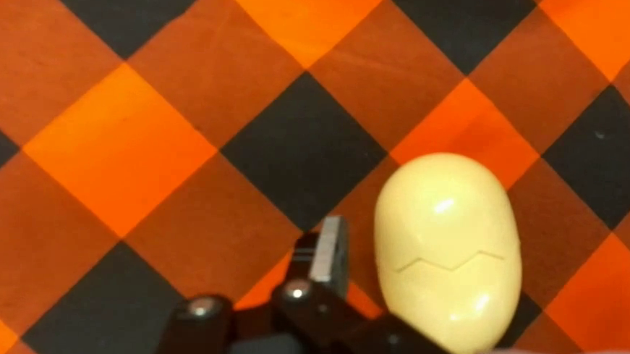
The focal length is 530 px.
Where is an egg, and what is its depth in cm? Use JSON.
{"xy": [447, 240], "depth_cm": 15.5}
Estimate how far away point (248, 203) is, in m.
0.182
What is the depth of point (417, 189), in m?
0.158
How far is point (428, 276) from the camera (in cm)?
15.5
